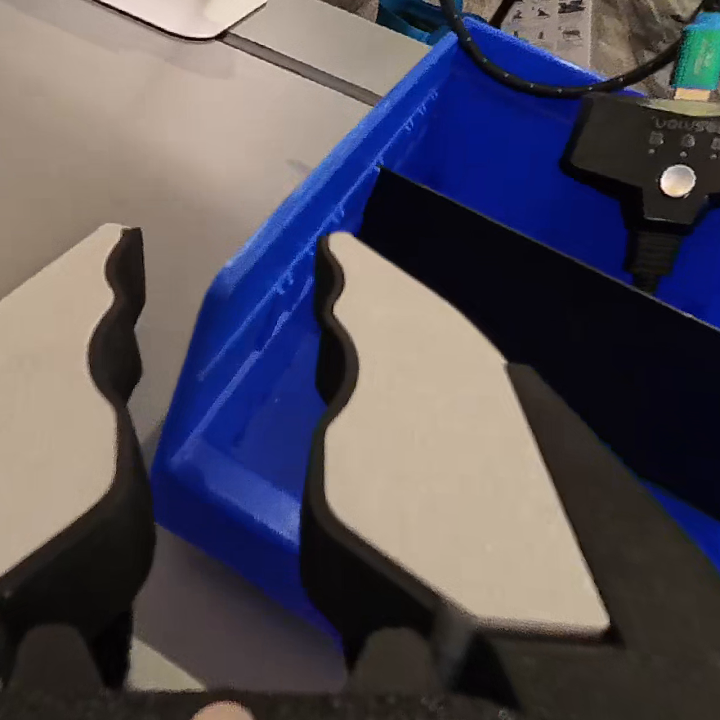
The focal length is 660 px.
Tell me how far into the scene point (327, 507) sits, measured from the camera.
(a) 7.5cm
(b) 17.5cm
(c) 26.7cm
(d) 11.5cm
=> a
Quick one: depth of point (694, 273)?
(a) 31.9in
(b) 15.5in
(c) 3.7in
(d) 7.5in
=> b
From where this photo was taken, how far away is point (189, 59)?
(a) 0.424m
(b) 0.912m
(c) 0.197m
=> a
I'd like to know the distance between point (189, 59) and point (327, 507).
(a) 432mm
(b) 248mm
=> a
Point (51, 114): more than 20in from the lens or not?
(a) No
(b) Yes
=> a
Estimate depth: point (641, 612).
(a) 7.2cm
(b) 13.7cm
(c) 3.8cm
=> a
